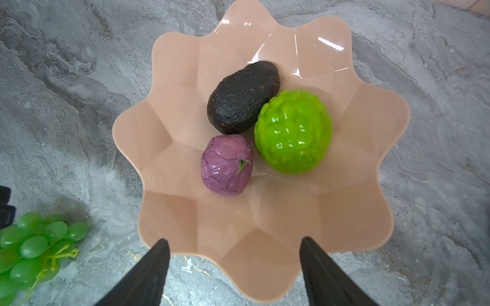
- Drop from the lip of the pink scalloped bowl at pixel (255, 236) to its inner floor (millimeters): 62
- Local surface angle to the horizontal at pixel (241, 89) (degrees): 6
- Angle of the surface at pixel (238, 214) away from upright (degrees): 55
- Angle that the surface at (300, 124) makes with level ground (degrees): 14
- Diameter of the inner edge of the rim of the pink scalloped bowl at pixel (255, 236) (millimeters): 235
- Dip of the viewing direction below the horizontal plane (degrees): 78
